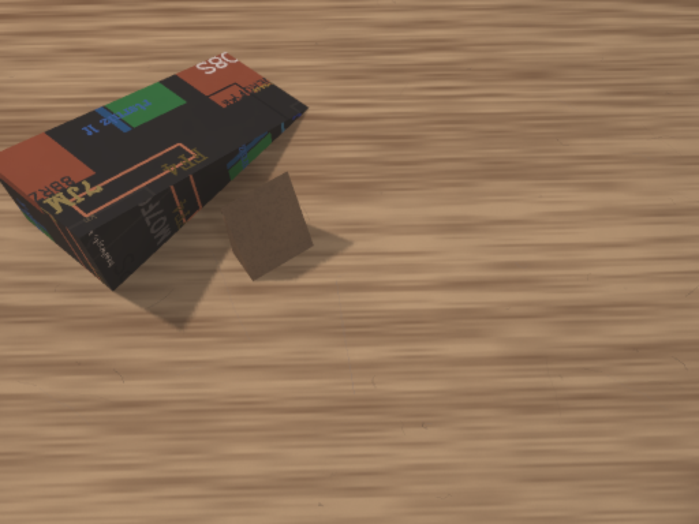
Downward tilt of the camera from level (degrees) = 63
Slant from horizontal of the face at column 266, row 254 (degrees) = 65
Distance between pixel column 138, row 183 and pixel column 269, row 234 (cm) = 8
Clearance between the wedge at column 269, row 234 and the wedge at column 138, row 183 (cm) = 4
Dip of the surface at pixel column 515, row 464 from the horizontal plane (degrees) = 0
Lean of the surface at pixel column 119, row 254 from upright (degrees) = 0
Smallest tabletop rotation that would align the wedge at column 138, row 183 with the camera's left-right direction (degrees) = 51
